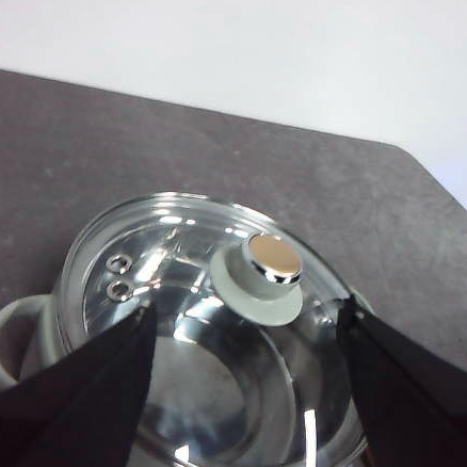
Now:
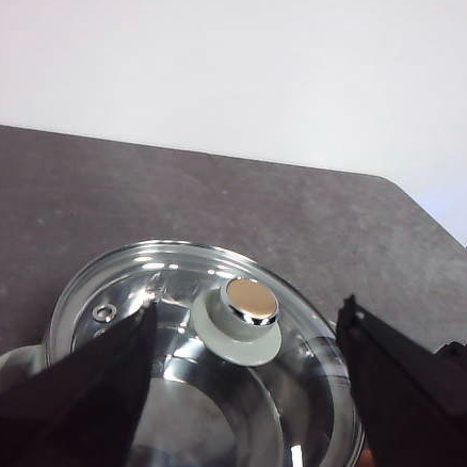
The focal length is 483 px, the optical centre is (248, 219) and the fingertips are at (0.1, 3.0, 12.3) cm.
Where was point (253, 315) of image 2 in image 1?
[276, 272]
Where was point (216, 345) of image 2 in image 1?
[235, 303]
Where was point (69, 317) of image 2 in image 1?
[82, 266]
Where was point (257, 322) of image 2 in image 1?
[280, 280]
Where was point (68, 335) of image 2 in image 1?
[81, 285]
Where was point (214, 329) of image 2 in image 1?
[233, 286]
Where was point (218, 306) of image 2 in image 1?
[237, 263]
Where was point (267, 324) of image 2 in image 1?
[289, 283]
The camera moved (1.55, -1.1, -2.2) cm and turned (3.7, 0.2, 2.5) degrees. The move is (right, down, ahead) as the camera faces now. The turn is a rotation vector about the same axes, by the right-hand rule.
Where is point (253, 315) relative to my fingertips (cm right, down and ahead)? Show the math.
In image 1: (276, 272)
Lens distortion: small
Without the rotation = (276, 272) rotated by (-3.7, -0.2, -2.5) degrees = (278, 303)
Disparity in x = 278 - 253 = 25 px
Pixels from centre = 278 - 248 = 30 px
Depth = (focal length · move right - pixels from centre · move ahead) / disparity = (483 · 1.55 - 30 · (-2.2)) / 25 = (748.65 - (-66)) / 25 = 814.65 / 25 = 32.6 cm
Right of the camera = (x - centre x) · depth / focal length = (253 - 248) · 32.6 / 483 = 0.3 cm
Down from the camera = (y - centre y) · depth / focal length = (315 - 219) · 32.6 / 483 = 6.5 cm
Offset = (right, down, depth) - fingertips = (0.3, 6.5, 32.6) - (0.1, 3.0, 12.3) = (0.2, 3.5, 20.3) cm
Between the fingers? no
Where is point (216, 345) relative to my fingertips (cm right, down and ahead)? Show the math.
In image 1: (235, 303)
Lens distortion: small
Without the rotation = (235, 303) rotated by (-3.7, -0.2, -2.5) degrees = (238, 336)
Disparity in x = 238 - 216 = 22 px
Pixels from centre = 238 - 248 = -10 px
Depth = (focal length · move right - pixels from centre · move ahead) / disparity = (483 · 1.55 - (-10) · (-2.2)) / 22 = (748.65 - 22) / 22 = 726.65 / 22 = 33.0 cm
Right of the camera = (x - centre x) · depth / focal length = (216 - 248) · 33.0 / 483 = -2.2 cm
Down from the camera = (y - centre y) · depth / focal length = (345 - 219) · 33.0 / 483 = 8.6 cm
Offset = (right, down, depth) - fingertips = (-2.2, 8.6, 33.0) - (0.1, 3.0, 12.3) = (-2.3, 5.6, 20.7) cm
Between the fingers? no
